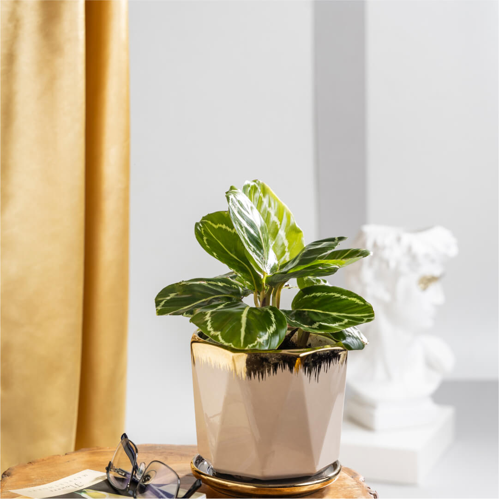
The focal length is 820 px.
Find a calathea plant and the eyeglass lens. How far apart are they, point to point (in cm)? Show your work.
Calathea plant: pixel (265, 277), depth ≈ 81.5 cm
Eyeglass lens: pixel (122, 465), depth ≈ 83.5 cm
Offset in the image plane ≈ 24.1 cm
Depth offset = 83.5 - 81.5 = 2.0 cm
Straight-line distance = √(offset in the image plane² + depth offset²) = √(24.1² + 2.0²) = 24.2 cm
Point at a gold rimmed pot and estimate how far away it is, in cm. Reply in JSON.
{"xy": [268, 412], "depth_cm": 77.6}
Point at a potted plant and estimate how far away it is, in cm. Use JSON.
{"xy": [268, 342], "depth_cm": 74.4}
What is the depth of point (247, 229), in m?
0.79
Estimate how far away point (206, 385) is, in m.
0.81
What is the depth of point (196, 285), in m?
0.83
